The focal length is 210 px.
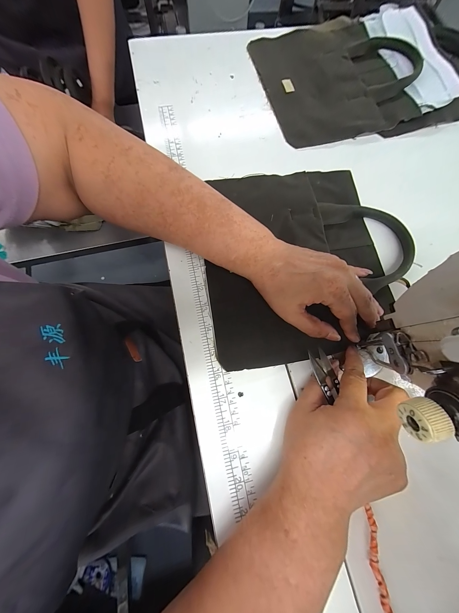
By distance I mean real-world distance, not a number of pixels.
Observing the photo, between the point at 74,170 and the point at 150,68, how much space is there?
321 millimetres

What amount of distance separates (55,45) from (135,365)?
85.0 centimetres

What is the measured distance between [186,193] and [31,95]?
0.426 ft

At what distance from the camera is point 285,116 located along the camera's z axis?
331mm

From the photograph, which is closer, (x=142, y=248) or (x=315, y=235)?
(x=315, y=235)

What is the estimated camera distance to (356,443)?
0.523 feet

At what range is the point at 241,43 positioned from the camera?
375mm

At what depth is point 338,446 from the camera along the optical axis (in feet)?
0.532

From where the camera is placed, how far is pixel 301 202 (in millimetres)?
275

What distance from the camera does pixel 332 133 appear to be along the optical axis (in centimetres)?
32.2

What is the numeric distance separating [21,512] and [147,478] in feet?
0.789

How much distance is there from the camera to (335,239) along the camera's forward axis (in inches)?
10.68

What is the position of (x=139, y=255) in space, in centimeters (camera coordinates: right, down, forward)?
(-46.1, -25.8, 106.7)

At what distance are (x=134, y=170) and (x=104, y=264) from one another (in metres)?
0.999

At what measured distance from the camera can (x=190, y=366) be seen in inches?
8.79

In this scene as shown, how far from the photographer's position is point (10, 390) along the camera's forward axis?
141 millimetres

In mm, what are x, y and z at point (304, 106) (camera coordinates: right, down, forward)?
(122, -324, 339)

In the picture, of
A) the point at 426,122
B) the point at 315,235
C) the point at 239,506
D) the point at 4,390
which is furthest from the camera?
the point at 426,122

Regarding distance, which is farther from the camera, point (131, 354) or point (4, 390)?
point (131, 354)

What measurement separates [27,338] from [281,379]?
22.7 centimetres

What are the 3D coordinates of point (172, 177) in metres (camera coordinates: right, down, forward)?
(-0.053, -0.120, 0.194)

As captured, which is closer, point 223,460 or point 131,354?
point 223,460

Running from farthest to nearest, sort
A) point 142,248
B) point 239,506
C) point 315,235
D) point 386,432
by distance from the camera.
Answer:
point 142,248 > point 315,235 > point 239,506 > point 386,432
